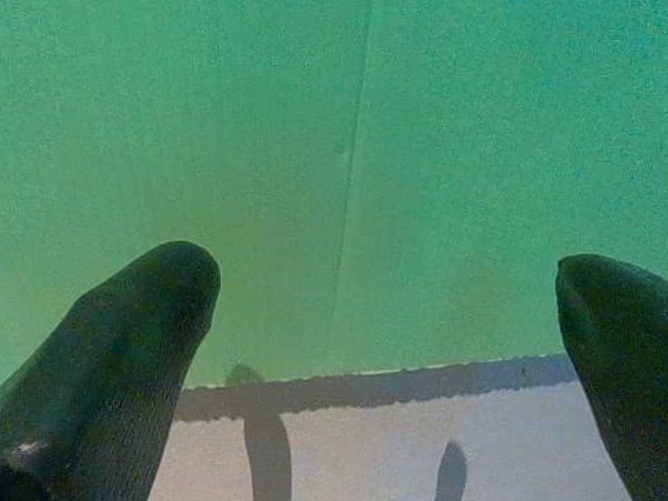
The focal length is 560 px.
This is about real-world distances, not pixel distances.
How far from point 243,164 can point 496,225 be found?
2.73 inches

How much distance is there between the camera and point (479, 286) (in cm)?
16.8

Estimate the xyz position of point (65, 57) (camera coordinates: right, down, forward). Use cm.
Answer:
(-5.6, -4.0, 11.7)

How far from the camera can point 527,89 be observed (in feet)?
0.433

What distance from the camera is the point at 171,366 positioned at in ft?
0.273

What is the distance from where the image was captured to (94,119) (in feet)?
0.411

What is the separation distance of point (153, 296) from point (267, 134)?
61mm

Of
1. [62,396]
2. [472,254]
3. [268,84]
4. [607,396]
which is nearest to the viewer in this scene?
[62,396]

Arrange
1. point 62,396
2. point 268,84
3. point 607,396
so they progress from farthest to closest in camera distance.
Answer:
point 268,84
point 607,396
point 62,396

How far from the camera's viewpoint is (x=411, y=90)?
0.128 m

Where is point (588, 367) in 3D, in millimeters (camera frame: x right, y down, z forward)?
(40, 19, 91)

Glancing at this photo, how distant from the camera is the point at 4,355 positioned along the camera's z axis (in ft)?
0.526

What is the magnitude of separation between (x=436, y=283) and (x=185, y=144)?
80mm

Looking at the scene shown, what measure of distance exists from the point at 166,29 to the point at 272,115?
0.094ft

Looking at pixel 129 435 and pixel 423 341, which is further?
pixel 423 341

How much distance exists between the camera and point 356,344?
0.581ft

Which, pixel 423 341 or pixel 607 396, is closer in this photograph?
pixel 607 396

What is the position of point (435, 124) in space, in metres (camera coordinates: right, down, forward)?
(0.024, -0.030, 0.134)

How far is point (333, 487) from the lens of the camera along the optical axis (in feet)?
0.827

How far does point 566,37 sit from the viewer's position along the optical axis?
127 mm

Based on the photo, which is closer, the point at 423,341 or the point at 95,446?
the point at 95,446

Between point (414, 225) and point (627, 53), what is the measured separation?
6.5 centimetres

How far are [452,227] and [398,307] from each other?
0.103 feet
